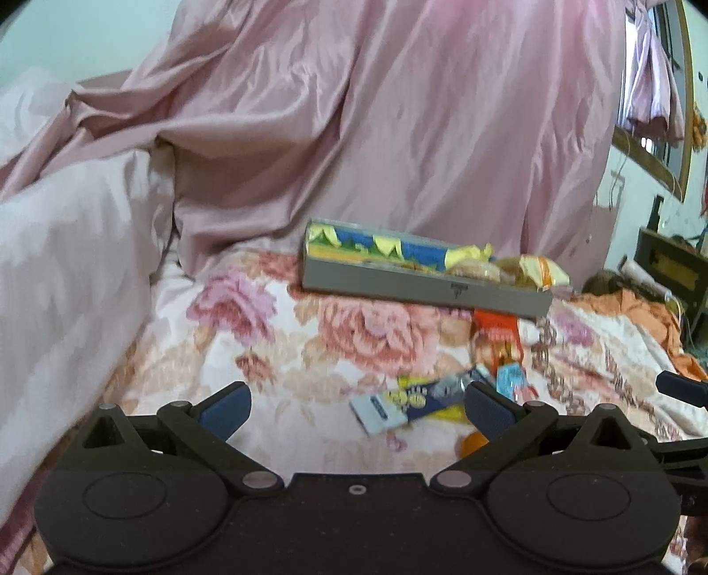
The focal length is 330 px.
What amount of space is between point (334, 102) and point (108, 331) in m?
0.470

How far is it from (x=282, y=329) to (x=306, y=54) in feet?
1.644

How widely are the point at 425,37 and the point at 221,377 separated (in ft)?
2.470

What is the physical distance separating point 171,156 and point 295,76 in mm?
270

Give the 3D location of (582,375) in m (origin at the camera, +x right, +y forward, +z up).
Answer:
(0.358, 0.428, -0.112)

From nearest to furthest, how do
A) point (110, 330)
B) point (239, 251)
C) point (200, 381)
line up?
point (110, 330) → point (200, 381) → point (239, 251)

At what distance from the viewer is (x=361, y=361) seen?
1.216 feet

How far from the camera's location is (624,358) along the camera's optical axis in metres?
0.488

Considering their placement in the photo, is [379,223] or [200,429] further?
[379,223]

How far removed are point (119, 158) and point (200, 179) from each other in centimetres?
15.9

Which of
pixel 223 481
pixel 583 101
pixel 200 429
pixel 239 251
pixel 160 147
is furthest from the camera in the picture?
pixel 583 101

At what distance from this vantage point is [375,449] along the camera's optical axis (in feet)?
0.885

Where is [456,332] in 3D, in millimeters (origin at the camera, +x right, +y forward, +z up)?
(126, 404, -34)

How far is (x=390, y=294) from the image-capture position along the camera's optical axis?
1.250 ft

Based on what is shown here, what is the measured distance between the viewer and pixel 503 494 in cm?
4.9

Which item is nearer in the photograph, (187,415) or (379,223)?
(187,415)

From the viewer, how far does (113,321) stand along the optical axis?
0.221 m

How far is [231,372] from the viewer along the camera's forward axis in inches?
11.82

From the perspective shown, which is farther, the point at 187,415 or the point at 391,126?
the point at 391,126

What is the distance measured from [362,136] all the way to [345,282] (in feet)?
1.283

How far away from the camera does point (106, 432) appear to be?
70mm

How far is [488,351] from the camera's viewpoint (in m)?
0.395

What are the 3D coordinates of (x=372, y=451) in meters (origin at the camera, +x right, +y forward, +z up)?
(0.013, 0.266, -0.126)
